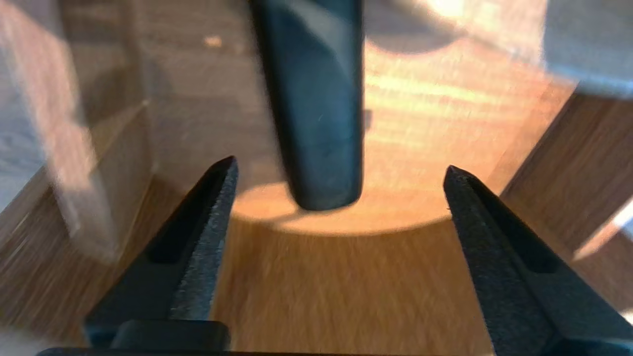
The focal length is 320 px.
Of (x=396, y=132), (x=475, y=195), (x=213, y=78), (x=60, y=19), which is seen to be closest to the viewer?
(x=60, y=19)

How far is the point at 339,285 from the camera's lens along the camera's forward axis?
0.671 feet

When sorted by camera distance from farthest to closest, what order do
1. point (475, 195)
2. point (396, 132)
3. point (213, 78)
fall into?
1. point (396, 132)
2. point (213, 78)
3. point (475, 195)

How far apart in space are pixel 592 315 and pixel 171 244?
4.02 inches

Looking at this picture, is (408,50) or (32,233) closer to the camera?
(32,233)

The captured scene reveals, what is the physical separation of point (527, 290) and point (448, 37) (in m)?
0.135

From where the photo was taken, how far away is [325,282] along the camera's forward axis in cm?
20.4

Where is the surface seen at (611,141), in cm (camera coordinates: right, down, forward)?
(16.9, -2.2, 18.1)

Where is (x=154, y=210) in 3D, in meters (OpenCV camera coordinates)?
(-0.086, 0.016, 0.170)

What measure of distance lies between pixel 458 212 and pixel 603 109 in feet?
0.483

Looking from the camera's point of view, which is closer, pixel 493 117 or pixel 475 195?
pixel 475 195

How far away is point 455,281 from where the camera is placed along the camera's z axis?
212 mm

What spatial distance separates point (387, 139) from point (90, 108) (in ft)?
0.496

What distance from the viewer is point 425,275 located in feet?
0.711

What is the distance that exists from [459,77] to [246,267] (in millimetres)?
164

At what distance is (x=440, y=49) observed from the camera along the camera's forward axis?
0.554 feet

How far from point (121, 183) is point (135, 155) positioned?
2.1 centimetres

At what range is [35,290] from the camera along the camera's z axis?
10.3 cm

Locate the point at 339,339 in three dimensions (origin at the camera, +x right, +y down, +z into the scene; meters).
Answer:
(0.013, 0.088, 0.176)

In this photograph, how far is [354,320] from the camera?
0.188 meters

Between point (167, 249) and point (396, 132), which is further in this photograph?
point (396, 132)

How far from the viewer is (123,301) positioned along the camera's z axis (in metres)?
0.070

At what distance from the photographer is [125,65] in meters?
0.128
